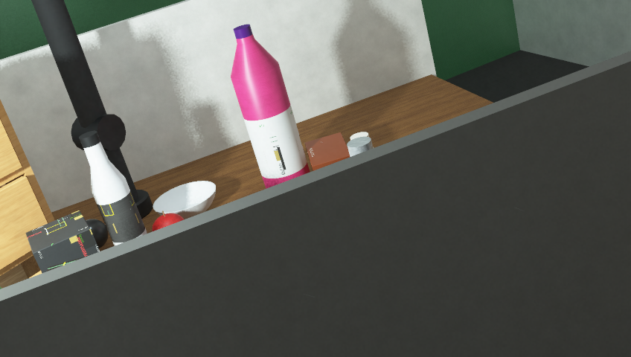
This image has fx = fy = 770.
> The bottle at (x=111, y=193) vs the bowl at (x=187, y=199): is the first one nearer the camera? True or false?
true
> Point (x=17, y=231) vs point (x=262, y=126): is the first one nearer the camera? True or false?
true
> Point (x=42, y=180) vs point (x=117, y=239): is the first one nearer the camera? True or false?
false
> Where along the depth axis is point (x=123, y=202), counting from the camera? Round it. Answer in a sentence.
The photo places point (x=123, y=202) at a depth of 1.3 m.
> What distance is point (x=208, y=195) from the camera at? Round it. Answer in a sentence.
The camera is separated from point (x=208, y=195) by 1.5 m.
> How far away does point (x=107, y=219) sit from the point where this was shot? Round it. Answer in a sentence.
The z-distance from the camera to point (x=107, y=219) is 1.3 m.
> Find the distance between the bowl at (x=187, y=199) and point (x=117, y=239). Round it. Answer in a sentence.
The segment joining the bowl at (x=187, y=199) and point (x=117, y=239) has a length of 0.2 m.
